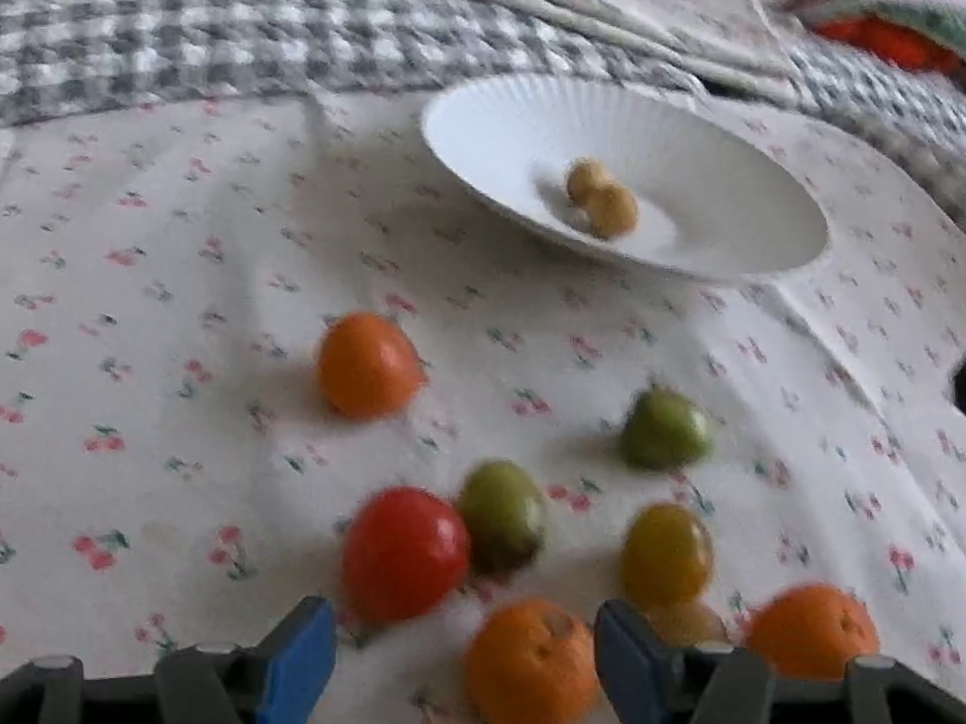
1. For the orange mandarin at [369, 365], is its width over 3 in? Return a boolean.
false
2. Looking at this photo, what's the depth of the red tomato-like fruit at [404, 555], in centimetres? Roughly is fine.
19 cm
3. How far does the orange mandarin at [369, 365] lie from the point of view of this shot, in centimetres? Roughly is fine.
24 cm
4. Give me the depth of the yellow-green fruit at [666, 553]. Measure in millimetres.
210 mm
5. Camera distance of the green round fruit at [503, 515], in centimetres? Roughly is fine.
21 cm
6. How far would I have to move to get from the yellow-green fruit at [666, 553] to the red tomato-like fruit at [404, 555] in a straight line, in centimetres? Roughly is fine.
8 cm
